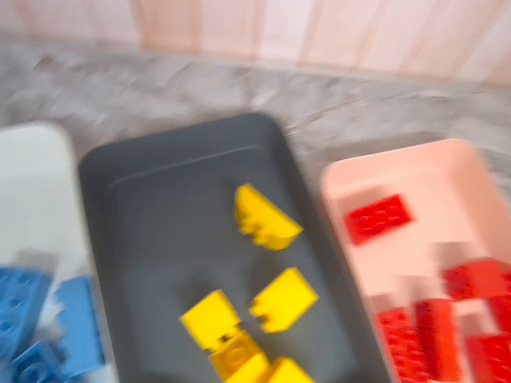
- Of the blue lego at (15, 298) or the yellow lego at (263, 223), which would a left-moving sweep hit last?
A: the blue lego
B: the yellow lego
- A
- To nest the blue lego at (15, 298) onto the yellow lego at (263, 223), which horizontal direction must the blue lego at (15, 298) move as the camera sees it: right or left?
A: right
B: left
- A
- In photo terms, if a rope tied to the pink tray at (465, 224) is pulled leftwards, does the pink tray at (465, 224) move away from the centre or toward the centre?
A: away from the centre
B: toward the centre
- B
